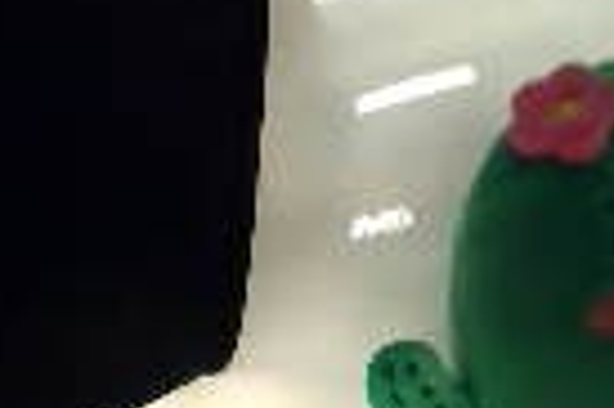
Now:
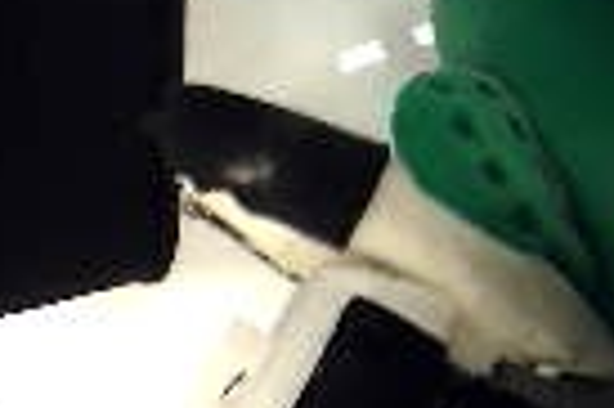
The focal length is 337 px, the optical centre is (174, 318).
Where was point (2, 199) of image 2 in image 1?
[149, 339]
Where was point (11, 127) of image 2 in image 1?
[158, 289]
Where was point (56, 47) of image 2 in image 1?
[186, 221]
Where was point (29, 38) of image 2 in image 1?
[172, 217]
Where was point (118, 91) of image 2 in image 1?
[218, 246]
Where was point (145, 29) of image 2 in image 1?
[237, 188]
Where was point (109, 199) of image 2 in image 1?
[205, 325]
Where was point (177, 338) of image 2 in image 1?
out of view
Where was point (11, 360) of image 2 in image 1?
out of view
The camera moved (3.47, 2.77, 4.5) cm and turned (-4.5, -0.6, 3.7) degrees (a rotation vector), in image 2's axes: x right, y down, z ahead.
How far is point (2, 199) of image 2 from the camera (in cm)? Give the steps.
Same point in image 1: (149, 339)
Lens distortion: too large to triangulate
Depth by eye ≈ 7.4 cm
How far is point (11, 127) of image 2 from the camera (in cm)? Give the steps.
Same point in image 1: (158, 289)
Lens distortion: too large to triangulate
Depth by eye ≈ 7.1 cm
